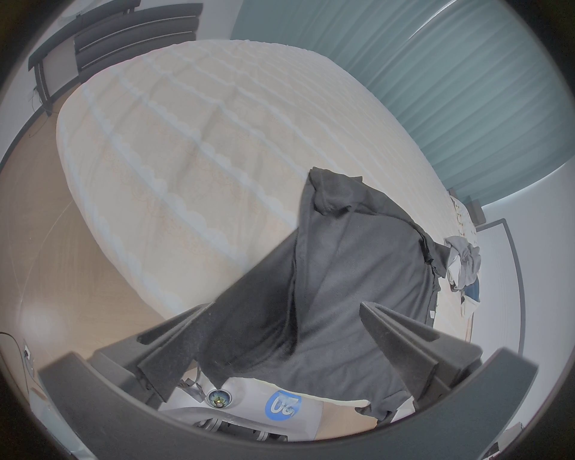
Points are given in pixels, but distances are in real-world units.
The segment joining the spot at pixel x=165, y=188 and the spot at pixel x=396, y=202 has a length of 44.3 cm.
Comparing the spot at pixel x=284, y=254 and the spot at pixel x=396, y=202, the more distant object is the spot at pixel x=396, y=202.
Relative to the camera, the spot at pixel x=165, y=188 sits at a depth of 13.6 cm.
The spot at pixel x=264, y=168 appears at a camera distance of 19.5 cm.
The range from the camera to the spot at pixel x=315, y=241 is 19.0 cm.
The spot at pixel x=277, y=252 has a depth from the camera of 16.7 cm.
